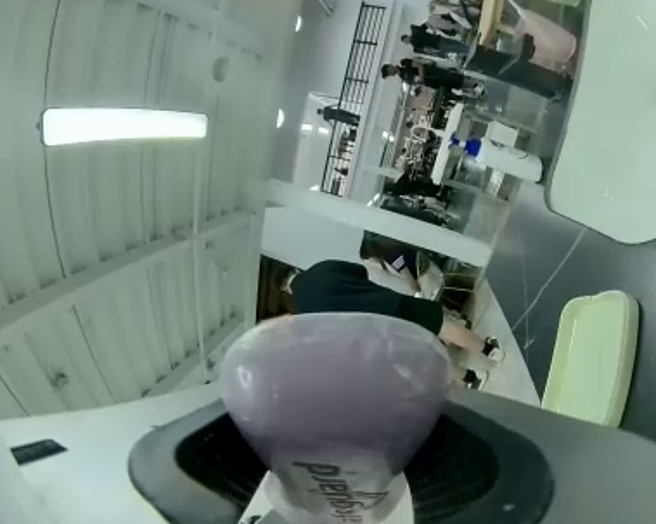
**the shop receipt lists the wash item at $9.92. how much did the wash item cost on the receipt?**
$9.92

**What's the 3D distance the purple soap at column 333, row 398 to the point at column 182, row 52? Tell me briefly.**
Estimated: 2.50 m.

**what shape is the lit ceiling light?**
it's a long, thin rectangle.

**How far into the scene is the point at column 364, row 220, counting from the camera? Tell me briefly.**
Its depth is about 2.67 m.

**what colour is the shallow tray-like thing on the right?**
pale green

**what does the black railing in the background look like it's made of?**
metal

